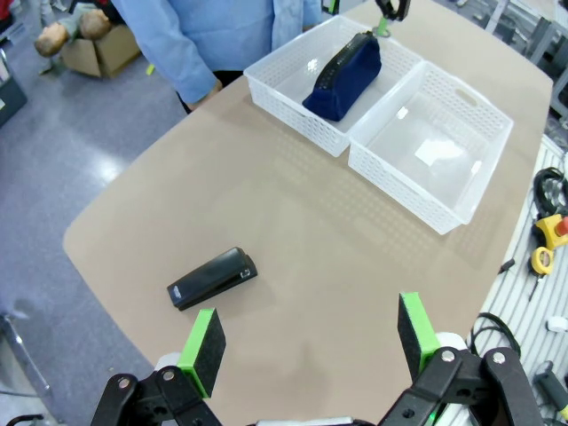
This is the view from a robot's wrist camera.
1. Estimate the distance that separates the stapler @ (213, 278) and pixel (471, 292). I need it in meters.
0.384m.
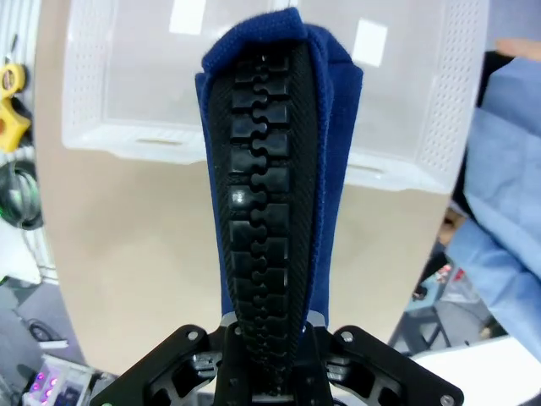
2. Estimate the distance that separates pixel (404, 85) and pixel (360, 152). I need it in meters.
0.101m.
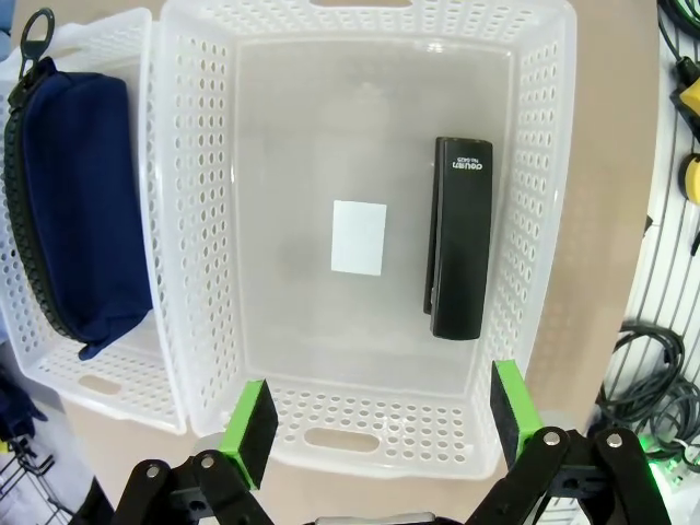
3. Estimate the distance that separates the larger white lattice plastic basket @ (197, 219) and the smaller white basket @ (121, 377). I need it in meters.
0.180m.
